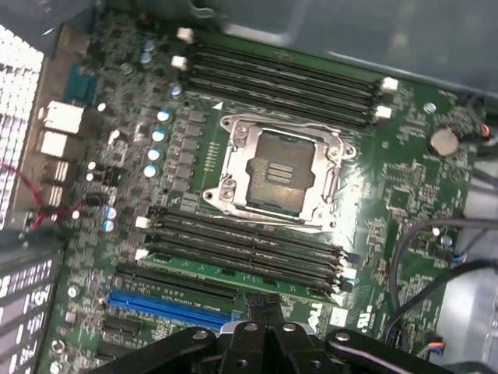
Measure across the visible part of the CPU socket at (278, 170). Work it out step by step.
Real size: about 8.5 cm
Edges: (224, 160), (337, 182)
Apparent size = sqrt((337 - 224)^2 + (182 - 160)^2) = 115 px
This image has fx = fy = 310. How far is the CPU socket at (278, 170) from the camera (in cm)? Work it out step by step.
Depth = focal length * real size / apparent size = 310 * 8.5 / 115 = 22.9 cm
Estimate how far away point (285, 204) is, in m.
0.23
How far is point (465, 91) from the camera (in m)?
0.23
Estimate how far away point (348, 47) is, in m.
0.21
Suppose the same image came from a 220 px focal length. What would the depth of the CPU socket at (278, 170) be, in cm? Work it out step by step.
Depth = focal length * real size / apparent size = 220 * 8.5 / 115 = 16.3 cm
